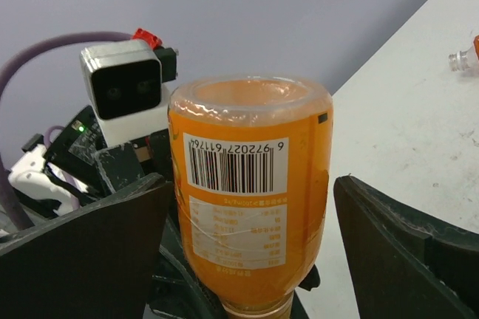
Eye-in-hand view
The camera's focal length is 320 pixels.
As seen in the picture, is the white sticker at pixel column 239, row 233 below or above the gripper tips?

Below

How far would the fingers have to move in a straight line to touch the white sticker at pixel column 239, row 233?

About 4.2 cm

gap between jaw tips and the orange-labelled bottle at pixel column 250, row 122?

About 5.8 cm

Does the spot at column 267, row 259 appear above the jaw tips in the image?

No

